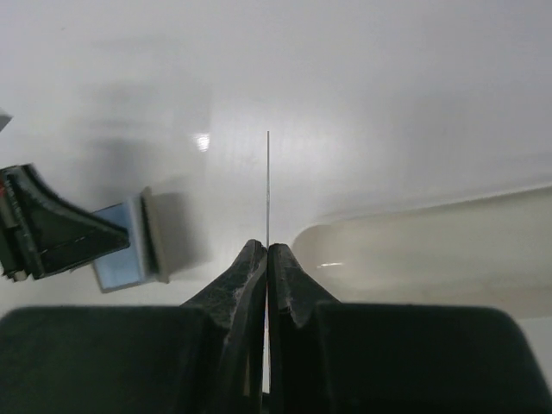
Can you measure the surface at (523,168) to the surface at (410,385)? Use a full sentence.
The surface at (410,385) lies at a distance from the surface at (523,168) of about 37.3 centimeters.
How far from the camera would you say the surface at (237,21) is? Use a full sentence.
The range from the camera to the surface at (237,21) is 37.3 centimeters.
Which is the closer of the two, the surface at (410,385) or the surface at (378,237)? Use a full sentence.
Between the surface at (378,237) and the surface at (410,385), the nearer to the camera turns out to be the surface at (410,385).
